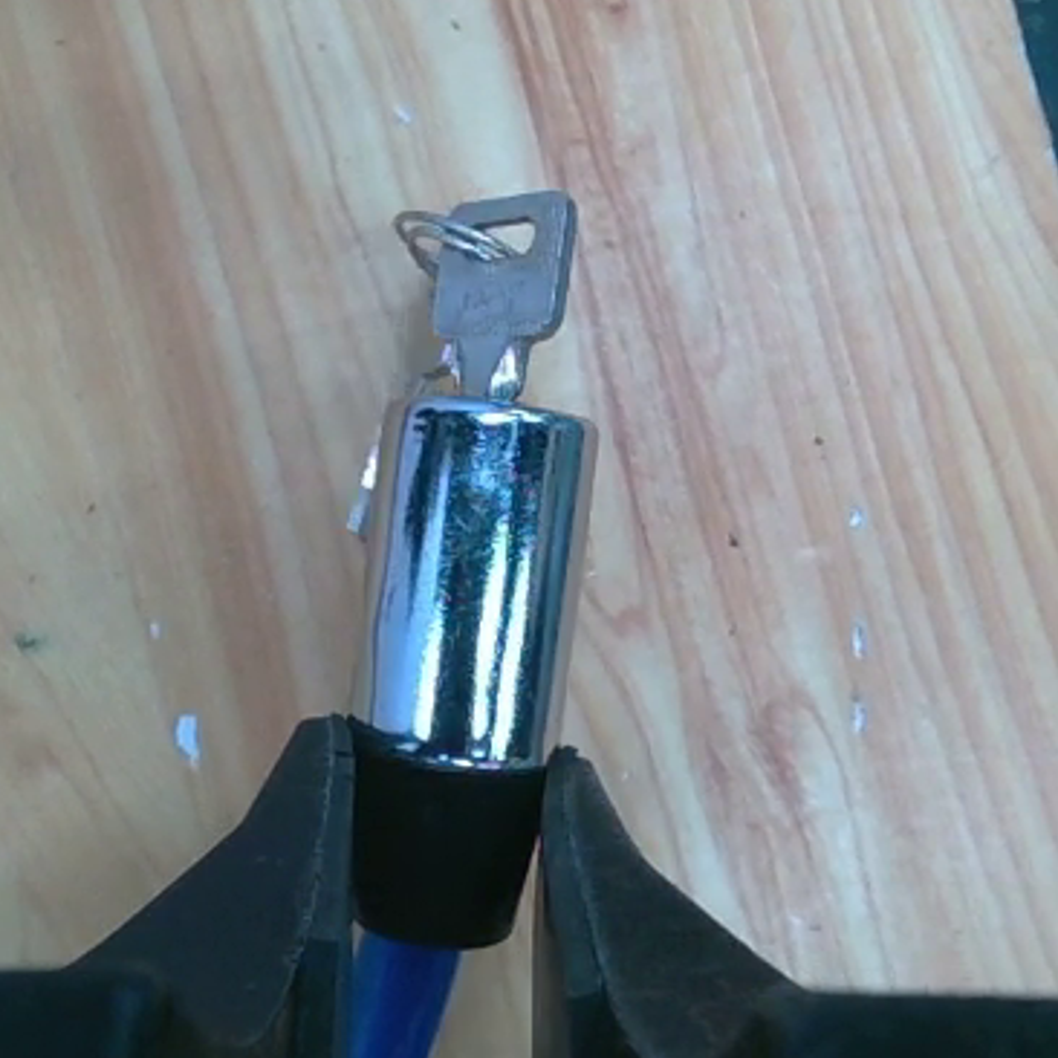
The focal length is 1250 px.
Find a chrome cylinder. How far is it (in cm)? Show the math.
Position in the image: (489, 461)
Opposite edges: (449, 768), (490, 400)
Span in pixels = √((490 − 449)² + (768 − 400)²) = 370 px
True span ≈ 3.9 cm
Depth = focal length × true span ÷ span in pixels = 1250 × 3.9 ÷ 370 = 13.2 cm
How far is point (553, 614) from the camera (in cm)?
13.5
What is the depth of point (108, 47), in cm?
17.3
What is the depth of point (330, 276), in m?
0.173
